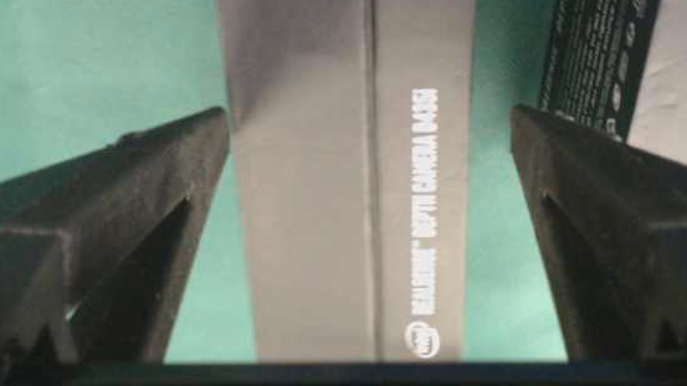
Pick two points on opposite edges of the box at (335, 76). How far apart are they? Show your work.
Real size ≈ 5.0 cm
Edges: (227, 76), (470, 76)
Size in pixels = 470 - 227 = 243 px
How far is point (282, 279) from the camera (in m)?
0.19
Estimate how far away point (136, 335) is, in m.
0.12
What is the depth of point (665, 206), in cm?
9.9
